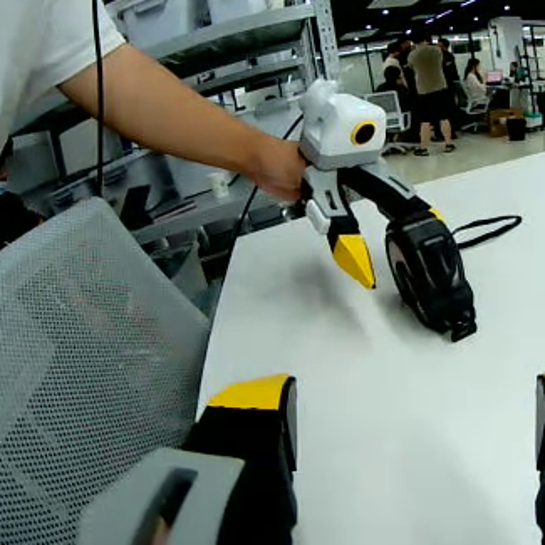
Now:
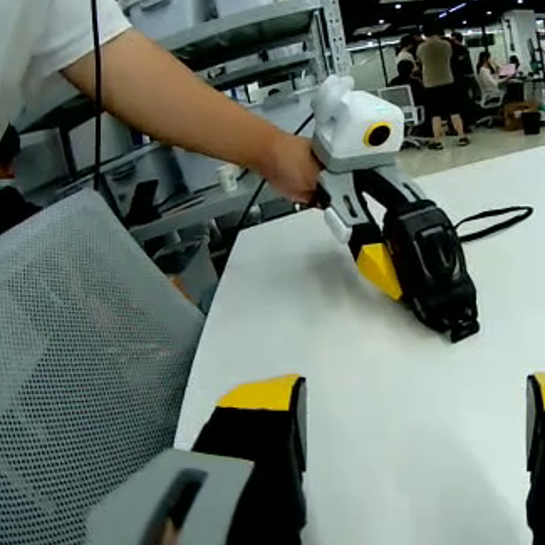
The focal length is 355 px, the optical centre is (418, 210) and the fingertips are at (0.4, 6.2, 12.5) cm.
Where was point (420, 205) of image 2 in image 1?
[421, 217]
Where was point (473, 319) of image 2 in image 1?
[471, 320]
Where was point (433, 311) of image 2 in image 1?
[435, 313]
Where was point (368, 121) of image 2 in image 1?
[354, 120]
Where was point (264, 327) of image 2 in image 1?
[270, 331]
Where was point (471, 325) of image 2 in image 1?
[469, 326]
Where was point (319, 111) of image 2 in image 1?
[307, 112]
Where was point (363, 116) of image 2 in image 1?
[349, 116]
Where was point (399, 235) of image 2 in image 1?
[404, 245]
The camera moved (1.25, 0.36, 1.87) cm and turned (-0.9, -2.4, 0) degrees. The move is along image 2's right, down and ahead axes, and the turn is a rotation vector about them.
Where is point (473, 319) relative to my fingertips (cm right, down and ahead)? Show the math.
In image 1: (471, 320)
Lens distortion: small
With the camera's turn undone = (471, 320) rotated by (0.9, 2.4, 0) degrees = (486, 315)
Disparity in x = 486 − 473 = 13 px
Pixels from centre = 486 − 418 = 68 px
Depth = (focal length × move right − pixels from centre × move ahead) / disparity = (355 × 1.25 − 68 × 1.87) / 13 = (443.75 − 127.16) / 13 = 316.59 / 13 = 24.4 cm
Right of the camera ≈ 4.0 cm
Down from the camera ≈ 7.8 cm
From the fingertips = (right, down, depth) − fingertips = (4.0, 7.8, 24.4) − (0.4, 6.2, 12.5) = (3.6, 1.6, 11.9) cm
Between the fingers? no
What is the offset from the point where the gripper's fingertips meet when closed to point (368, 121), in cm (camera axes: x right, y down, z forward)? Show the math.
In image 1: (354, 120)
Lens distortion: small
With the camera's turn undone = (354, 120) rotated by (0.9, 2.4, 0) degrees = (369, 115)
Disparity in y = 115 − 121 = -6 px, too small to triangulate
Depth by eye ≈ 29.2 cm
Right of the camera ≈ -4.3 cm
Down from the camera ≈ -7.6 cm
From the fingertips = (right, down, depth) − fingertips = (-4.3, -7.6, 29.2) − (0.4, 6.2, 12.5) = (-4.7, -13.8, 16.7) cm
Between the fingers? no
